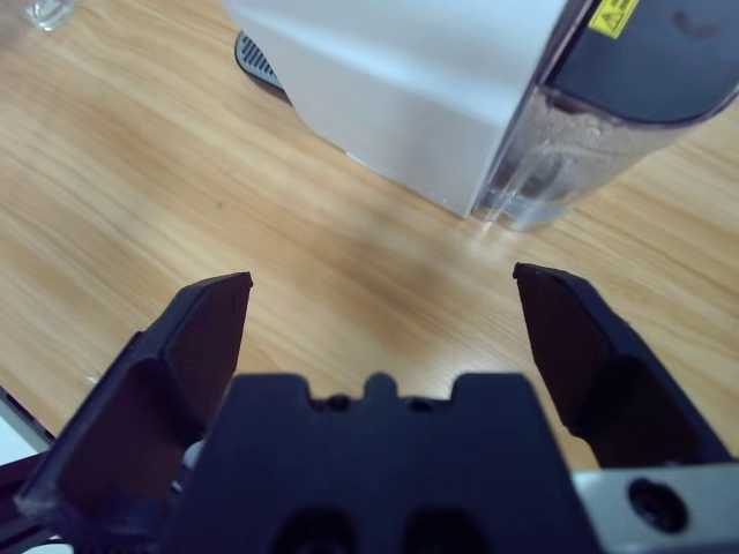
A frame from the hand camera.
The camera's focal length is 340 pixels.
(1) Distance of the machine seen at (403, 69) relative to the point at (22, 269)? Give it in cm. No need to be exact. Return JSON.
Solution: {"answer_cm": 43}
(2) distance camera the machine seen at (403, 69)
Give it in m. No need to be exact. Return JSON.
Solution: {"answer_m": 0.16}
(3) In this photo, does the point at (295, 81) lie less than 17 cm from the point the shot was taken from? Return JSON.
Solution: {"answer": false}
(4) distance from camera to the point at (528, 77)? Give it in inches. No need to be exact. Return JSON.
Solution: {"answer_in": 5}
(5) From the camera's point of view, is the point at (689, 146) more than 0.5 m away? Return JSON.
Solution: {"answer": false}
